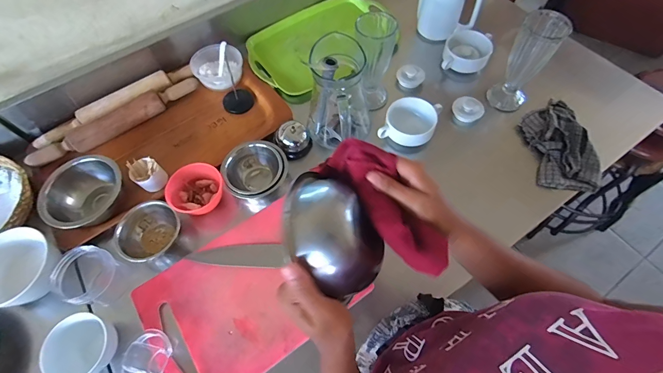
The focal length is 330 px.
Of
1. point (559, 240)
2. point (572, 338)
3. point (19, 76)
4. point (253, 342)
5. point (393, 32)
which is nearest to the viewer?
point (572, 338)

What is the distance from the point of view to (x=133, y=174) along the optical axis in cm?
63.7

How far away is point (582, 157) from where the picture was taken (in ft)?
2.183

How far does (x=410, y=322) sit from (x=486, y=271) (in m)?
0.143

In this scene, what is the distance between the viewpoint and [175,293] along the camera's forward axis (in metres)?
0.573

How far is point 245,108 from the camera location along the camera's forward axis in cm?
76.1

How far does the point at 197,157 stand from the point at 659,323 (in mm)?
736

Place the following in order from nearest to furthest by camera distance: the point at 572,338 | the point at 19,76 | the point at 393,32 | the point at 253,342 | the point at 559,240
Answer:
the point at 572,338, the point at 253,342, the point at 393,32, the point at 19,76, the point at 559,240

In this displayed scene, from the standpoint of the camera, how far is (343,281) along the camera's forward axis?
30.1 centimetres

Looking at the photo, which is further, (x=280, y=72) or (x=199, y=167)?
(x=280, y=72)

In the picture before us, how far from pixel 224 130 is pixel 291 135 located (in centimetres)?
16.4

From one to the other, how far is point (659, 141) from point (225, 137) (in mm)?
1276

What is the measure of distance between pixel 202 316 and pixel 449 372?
43.3 cm

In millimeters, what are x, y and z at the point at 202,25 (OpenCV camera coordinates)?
(-314, -393, 801)

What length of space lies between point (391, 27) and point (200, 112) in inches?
18.68

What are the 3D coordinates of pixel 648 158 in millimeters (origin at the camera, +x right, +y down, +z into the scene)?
(1025, -89, 1062)

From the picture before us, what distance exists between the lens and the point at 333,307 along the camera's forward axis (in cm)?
29.3

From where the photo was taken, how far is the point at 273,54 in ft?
2.699

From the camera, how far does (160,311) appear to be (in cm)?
56.2

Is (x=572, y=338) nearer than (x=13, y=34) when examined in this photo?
Yes

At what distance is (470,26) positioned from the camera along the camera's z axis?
813 millimetres

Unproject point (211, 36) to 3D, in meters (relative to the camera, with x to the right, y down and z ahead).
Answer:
(-0.302, -0.377, 0.824)

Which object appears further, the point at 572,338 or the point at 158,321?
the point at 158,321
